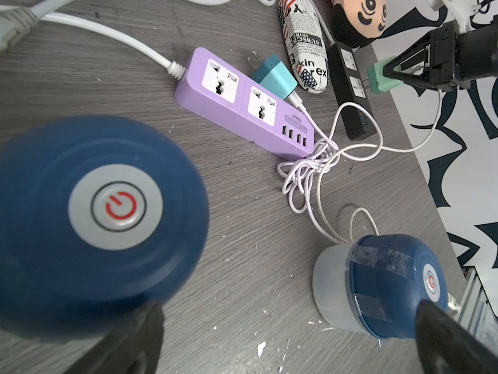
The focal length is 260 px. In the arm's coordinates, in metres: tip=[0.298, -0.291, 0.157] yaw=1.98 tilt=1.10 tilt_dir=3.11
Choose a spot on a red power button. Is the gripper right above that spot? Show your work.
Red power button: at (122, 193)
Where the gripper would land: (161, 315)
Gap right in the image: about -0.058 m
Gap up in the image: about 0.038 m
Image right, in the arm's axes = (cos(yaw), sin(yaw)) = (cos(1.98), sin(1.98)) = (-0.398, 0.917)
Image up, in the arm's axes = (-sin(yaw), cos(yaw)) = (-0.917, -0.398)
Move = gap right * image right + gap up * image up = -0.058 * (-0.398, 0.917) + 0.038 * (-0.917, -0.398) = (-0.012, -0.068) m
New position = tip + move = (0.298, -0.291) + (-0.012, -0.068) = (0.286, -0.359) m
Distance to move = sqrt((-0.012)^2 + (-0.068)^2) = 0.069 m
Lined up (within 0.02 m)? 0.069 >= 0.02, so no
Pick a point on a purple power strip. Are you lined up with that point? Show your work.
Purple power strip: at (215, 91)
Where the gripper would land: (161, 315)
Gap right in the image: about 0.003 m
Gap up in the image: about 0.174 m
Image right, in the arm's axes = (cos(yaw), sin(yaw)) = (cos(1.98), sin(1.98)) = (-0.398, 0.917)
Image up, in the arm's axes = (-sin(yaw), cos(yaw)) = (-0.917, -0.398)
Move = gap right * image right + gap up * image up = 0.003 * (-0.398, 0.917) + 0.174 * (-0.917, -0.398) = (-0.161, -0.067) m
New position = tip + move = (0.298, -0.291) + (-0.161, -0.067) = (0.137, -0.358) m
Distance to move = sqrt((-0.161)^2 + (-0.067)^2) = 0.174 m
Lined up (within 0.02 m)? 0.174 >= 0.02, so no
